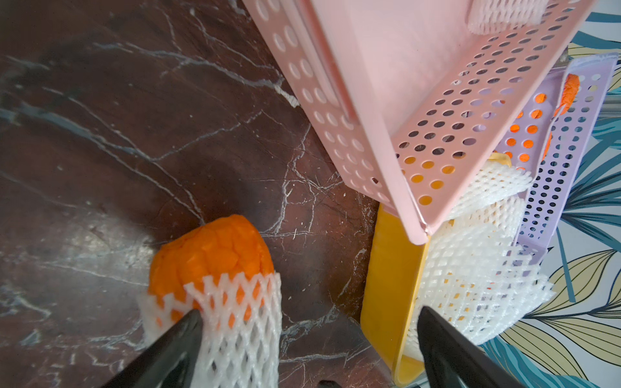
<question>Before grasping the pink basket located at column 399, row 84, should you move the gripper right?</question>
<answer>yep</answer>
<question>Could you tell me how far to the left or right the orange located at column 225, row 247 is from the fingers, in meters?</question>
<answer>left by 0.041 meters</answer>
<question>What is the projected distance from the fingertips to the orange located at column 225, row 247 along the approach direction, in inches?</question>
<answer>0.8 inches</answer>
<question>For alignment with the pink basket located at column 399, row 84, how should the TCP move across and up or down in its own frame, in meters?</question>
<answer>right by 0.084 meters, up by 0.082 meters</answer>
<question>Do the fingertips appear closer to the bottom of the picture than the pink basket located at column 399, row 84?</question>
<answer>yep</answer>
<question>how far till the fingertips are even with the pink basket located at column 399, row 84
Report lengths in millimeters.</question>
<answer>161 millimeters</answer>
